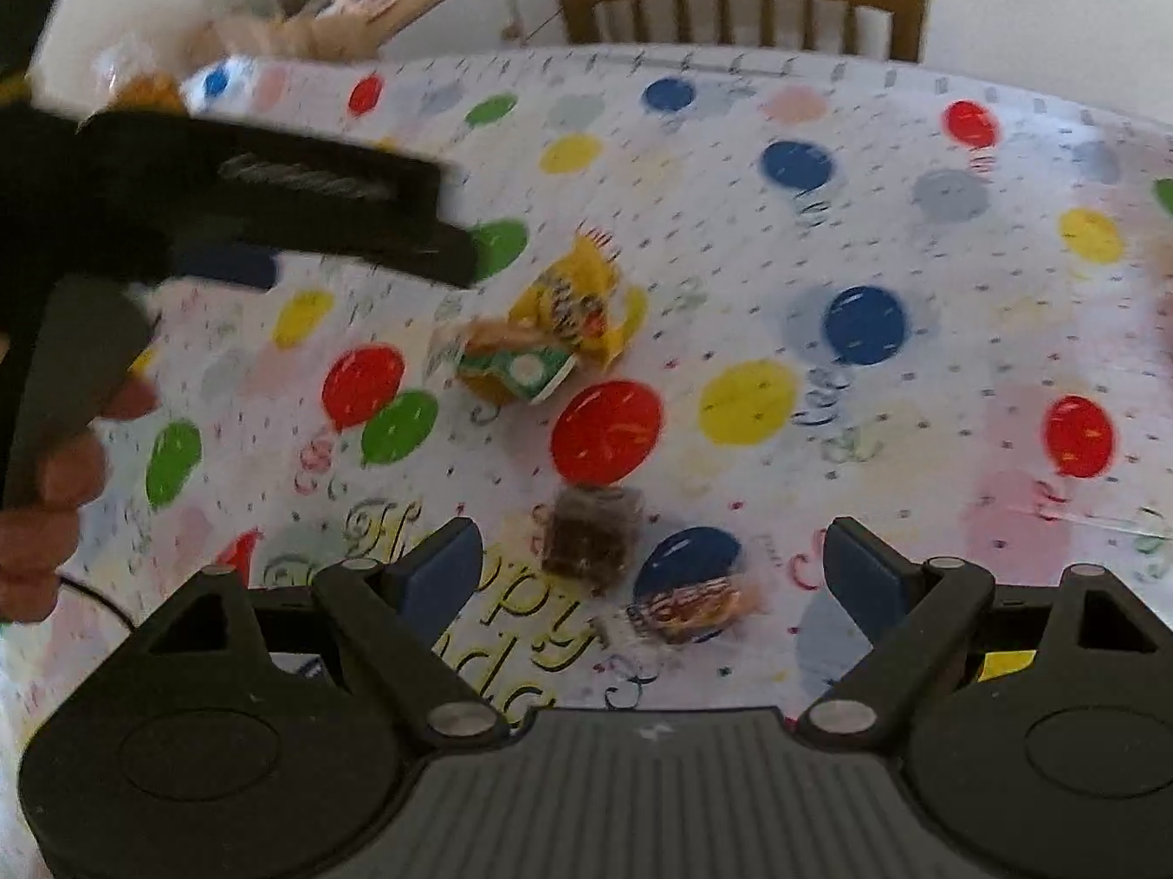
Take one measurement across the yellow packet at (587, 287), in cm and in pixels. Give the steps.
Physical span ≈ 4.0 cm
Edges: (560, 341), (604, 255)
Span in the image = √((604 - 560)² + (341 - 255)²) = 97 px
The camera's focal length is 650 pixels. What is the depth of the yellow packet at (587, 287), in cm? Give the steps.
Distance = focal length · physical span / span in the image = 650 · 4.0 / 97 = 26.8 cm
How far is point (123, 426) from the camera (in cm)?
29.4
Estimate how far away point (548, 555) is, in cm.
20.9
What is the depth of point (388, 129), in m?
0.472
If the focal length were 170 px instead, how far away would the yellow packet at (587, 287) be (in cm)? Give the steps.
Distance = focal length · physical span / span in the image = 170 · 4.0 / 97 = 7.0 cm
